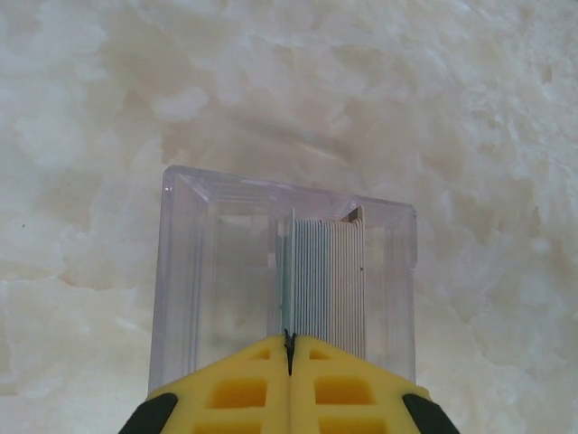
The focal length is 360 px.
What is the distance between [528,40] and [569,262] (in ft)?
0.540

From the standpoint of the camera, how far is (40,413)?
13.4 cm

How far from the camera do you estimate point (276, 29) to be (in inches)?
7.53

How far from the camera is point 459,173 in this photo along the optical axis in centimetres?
22.0

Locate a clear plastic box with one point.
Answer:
(190, 271)

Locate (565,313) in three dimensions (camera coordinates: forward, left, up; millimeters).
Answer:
(234, -184, -61)

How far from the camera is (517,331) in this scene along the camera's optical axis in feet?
0.713

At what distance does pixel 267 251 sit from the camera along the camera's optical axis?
0.564ft

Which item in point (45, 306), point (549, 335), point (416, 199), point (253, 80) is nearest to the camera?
point (45, 306)

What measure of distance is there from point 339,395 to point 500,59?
27.0 centimetres

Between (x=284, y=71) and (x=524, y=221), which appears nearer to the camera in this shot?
(x=284, y=71)

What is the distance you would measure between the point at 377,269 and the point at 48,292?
152 mm

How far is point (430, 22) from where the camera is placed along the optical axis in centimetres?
23.0

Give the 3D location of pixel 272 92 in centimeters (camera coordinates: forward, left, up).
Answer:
(18.5, 0.9, 6.7)

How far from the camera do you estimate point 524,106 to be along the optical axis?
0.817ft

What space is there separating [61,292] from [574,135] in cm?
34.1

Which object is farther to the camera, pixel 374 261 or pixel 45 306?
pixel 374 261

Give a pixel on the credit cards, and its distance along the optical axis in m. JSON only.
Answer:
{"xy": [330, 271], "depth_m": 0.118}

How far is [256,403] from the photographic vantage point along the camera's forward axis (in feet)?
0.232
